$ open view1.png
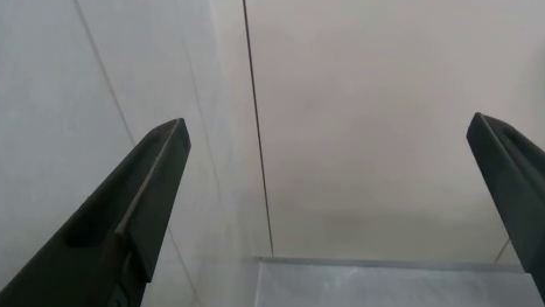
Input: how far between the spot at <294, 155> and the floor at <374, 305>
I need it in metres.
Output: approx. 0.360 m
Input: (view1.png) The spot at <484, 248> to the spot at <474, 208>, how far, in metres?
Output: approx. 0.138 m
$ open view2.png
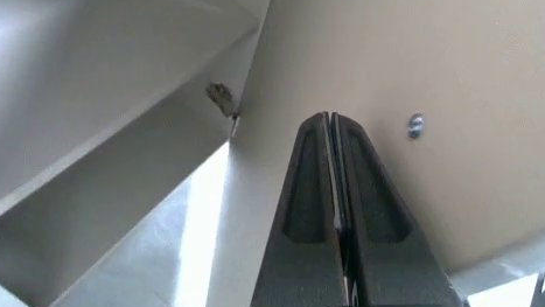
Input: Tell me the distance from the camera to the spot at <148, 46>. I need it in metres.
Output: approx. 0.422 m
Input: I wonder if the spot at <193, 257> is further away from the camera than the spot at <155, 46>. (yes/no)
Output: yes
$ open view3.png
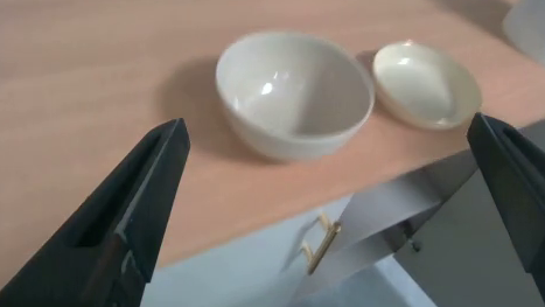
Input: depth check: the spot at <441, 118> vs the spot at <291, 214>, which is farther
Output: the spot at <441, 118>
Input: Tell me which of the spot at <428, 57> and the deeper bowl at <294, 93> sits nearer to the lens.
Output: the deeper bowl at <294, 93>
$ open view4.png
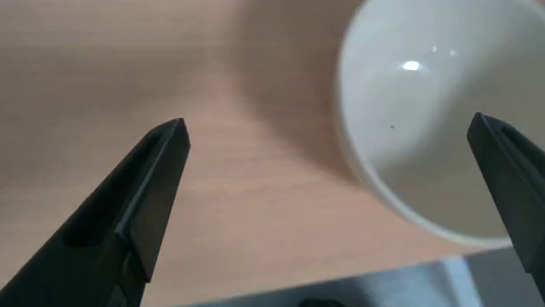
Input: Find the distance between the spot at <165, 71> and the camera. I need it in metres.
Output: approx. 0.231 m
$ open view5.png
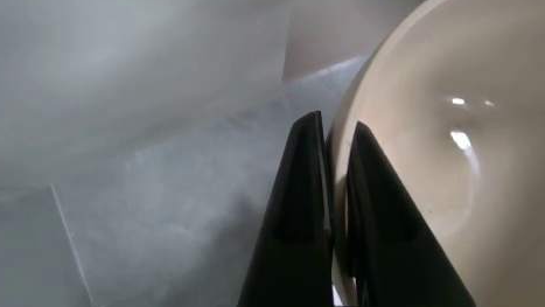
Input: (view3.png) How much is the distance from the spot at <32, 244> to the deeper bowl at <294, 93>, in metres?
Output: approx. 0.269 m
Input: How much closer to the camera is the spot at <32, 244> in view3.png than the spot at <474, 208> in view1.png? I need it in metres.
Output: 0.329 m
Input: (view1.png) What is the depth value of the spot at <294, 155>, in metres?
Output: approx. 0.585 m
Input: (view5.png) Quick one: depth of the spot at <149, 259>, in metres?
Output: approx. 0.694 m
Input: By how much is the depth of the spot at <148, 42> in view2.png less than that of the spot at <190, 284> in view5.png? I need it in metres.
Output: 0.277 m
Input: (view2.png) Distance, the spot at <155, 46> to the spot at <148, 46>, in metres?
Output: approx. 0.007 m
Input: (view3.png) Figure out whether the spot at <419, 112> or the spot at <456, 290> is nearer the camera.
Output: the spot at <419, 112>
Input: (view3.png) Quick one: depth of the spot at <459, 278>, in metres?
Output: approx. 0.886 m
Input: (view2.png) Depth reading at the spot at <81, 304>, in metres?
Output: approx. 0.672 m
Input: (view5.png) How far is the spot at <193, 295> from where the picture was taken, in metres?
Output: approx. 0.701 m
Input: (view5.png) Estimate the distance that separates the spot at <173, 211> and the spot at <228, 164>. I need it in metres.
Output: approx. 0.130 m
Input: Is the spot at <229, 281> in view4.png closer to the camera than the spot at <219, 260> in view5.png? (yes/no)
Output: yes
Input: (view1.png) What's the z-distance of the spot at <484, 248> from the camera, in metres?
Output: approx. 0.710 m
